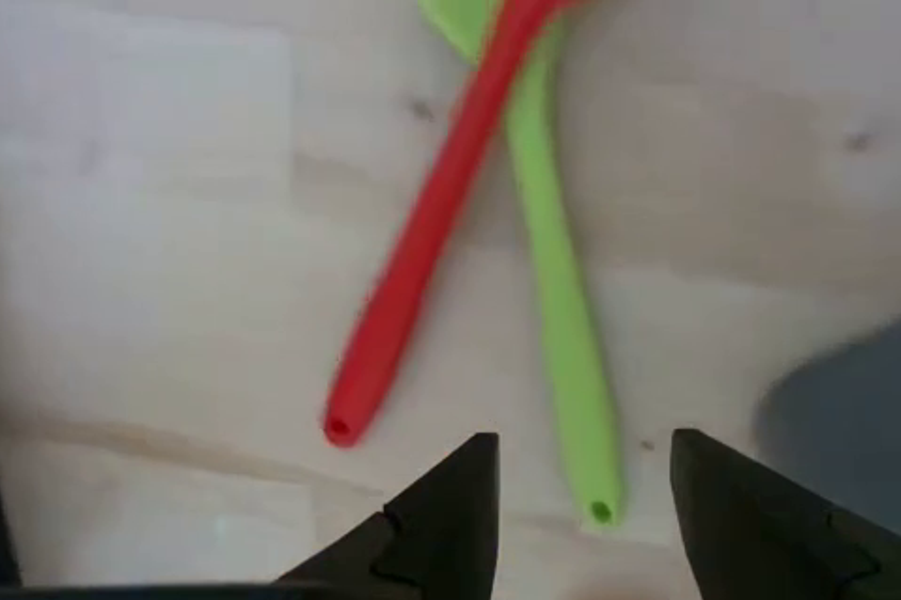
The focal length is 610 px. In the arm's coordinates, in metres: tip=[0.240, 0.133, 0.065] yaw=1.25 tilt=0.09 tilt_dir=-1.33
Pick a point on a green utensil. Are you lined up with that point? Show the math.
Green utensil: at (557, 339)
Where the gripper would land: (578, 311)
Gap right in the image ≈ -0.006 m
Gap up in the image ≈ -0.008 m
Image right, in the arm's axes = (cos(yaw), sin(yaw)) = (cos(1.25), sin(1.25)) = (0.315, 0.949)
Image up, in the arm's axes = (-sin(yaw), cos(yaw)) = (-0.949, 0.315)
Move = gap right × image right + gap up × image up = -0.006 × (0.315, 0.949) + (-0.008) × (-0.949, 0.315) = (0.006, -0.008) m
New position = tip + move = (0.240, 0.133) + (0.006, -0.008) = (0.246, 0.125) m
Length of the move = √(0.006² + (-0.008)²) = 0.010 m
Lined up (within 0.02 m)? 0.010 < 0.02, so yes
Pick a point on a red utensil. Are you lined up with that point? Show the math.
Red utensil: at (429, 237)
Where the gripper would land: (578, 311)
Gap right in the image ≈ -0.042 m
Gap up in the image ≈ 0.022 m
Image right, in the arm's axes = (cos(yaw), sin(yaw)) = (cos(1.25), sin(1.25)) = (0.315, 0.949)
Image up, in the arm's axes = (-sin(yaw), cos(yaw)) = (-0.949, 0.315)
Move = gap right × image right + gap up × image up = -0.042 × (0.315, 0.949) + 0.022 × (-0.949, 0.315) = (-0.034, -0.033) m
New position = tip + move = (0.240, 0.133) + (-0.034, -0.033) = (0.206, 0.100) m
Length of the move = √((-0.034)² + (-0.033)²) = 0.047 m
Lined up (within 0.02 m)? 0.047 ≥ 0.02, so no
